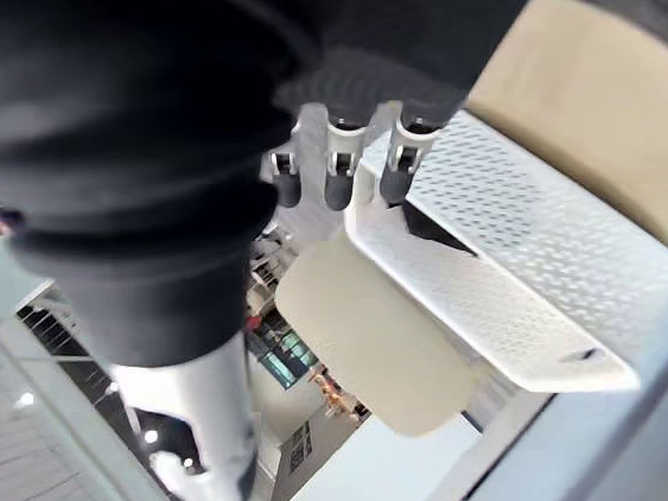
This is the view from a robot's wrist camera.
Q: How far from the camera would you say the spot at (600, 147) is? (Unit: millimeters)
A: 330
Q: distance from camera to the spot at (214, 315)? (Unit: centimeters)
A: 6.4
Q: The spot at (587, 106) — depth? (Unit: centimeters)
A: 31.4
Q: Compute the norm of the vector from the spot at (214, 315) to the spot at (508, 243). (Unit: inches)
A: 12.2
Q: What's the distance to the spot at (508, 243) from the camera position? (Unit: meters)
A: 0.319
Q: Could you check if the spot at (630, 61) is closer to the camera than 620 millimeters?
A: yep
